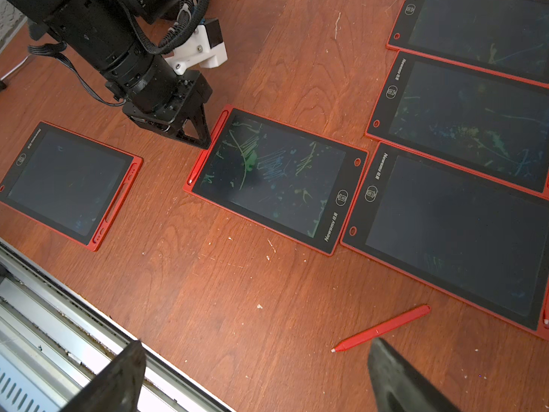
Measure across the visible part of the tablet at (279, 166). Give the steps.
Physical span ≈ 13.8 cm
Opposite edges: (257, 223), (295, 127)
Span in the image = √((295 − 257)² + (223 − 127)²) = 103 px
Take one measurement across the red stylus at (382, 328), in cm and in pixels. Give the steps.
Physical span ≈ 11.8 cm
Opposite edges: (331, 351), (430, 307)
Span in the image = √((430 − 331)² + (351 − 307)²) = 108 px
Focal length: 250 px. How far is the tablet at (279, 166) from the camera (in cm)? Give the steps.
Distance from the camera = focal length × physical span ÷ span in the image = 250 × 13.8 ÷ 103 = 33.5 cm
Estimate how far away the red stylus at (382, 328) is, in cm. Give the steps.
Distance from the camera = focal length × physical span ÷ span in the image = 250 × 11.8 ÷ 108 = 27.3 cm
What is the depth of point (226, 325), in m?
0.302
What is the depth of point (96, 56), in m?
0.224
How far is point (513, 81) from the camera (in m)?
0.339
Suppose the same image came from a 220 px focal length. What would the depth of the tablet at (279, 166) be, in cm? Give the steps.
Distance from the camera = focal length × physical span ÷ span in the image = 220 × 13.8 ÷ 103 = 29.5 cm
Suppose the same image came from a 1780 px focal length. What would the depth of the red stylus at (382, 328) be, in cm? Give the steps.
Distance from the camera = focal length × physical span ÷ span in the image = 1780 × 11.8 ÷ 108 = 194.5 cm
